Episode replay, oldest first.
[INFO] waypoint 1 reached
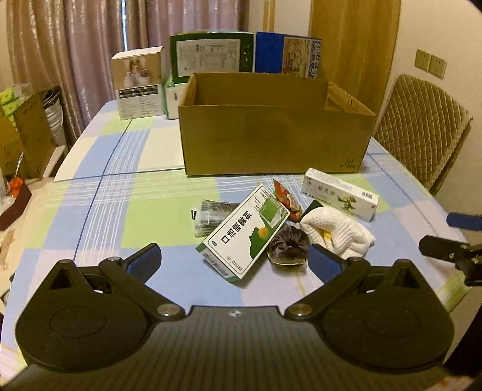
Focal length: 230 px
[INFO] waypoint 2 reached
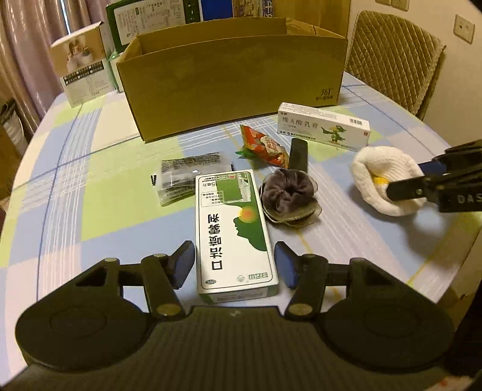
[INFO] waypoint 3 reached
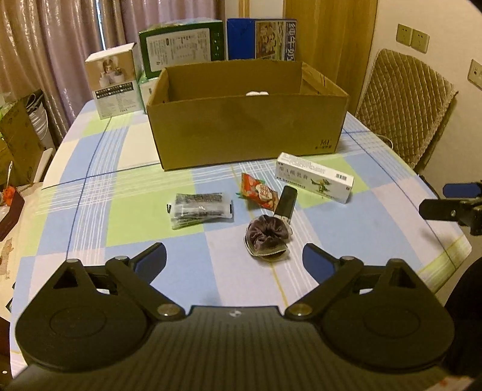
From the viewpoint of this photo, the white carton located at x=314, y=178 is 0.33 meters away.
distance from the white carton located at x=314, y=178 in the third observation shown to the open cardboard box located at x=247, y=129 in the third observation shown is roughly 0.13 meters
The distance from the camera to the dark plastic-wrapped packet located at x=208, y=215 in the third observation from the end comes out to 0.29 meters.
